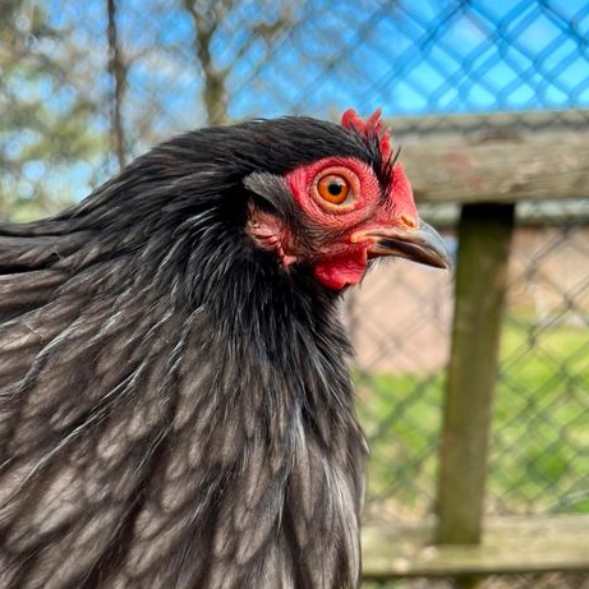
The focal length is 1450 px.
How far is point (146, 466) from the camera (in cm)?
118.9
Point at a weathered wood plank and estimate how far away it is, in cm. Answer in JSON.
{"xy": [472, 369], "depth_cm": 180.1}
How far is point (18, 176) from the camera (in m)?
2.323
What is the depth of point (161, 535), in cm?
118.6
